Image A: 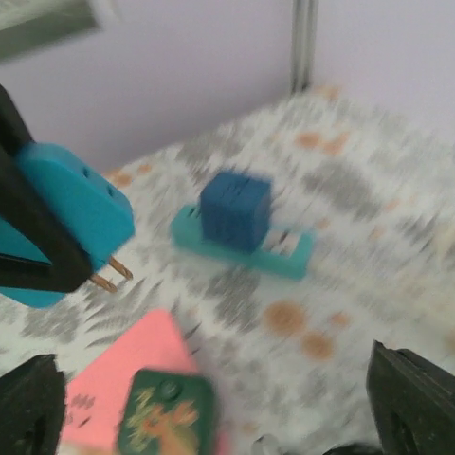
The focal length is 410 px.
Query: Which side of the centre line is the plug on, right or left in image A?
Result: left
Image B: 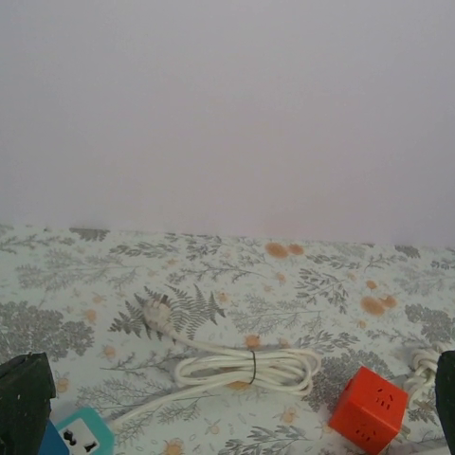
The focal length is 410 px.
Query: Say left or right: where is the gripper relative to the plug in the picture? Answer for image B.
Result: left
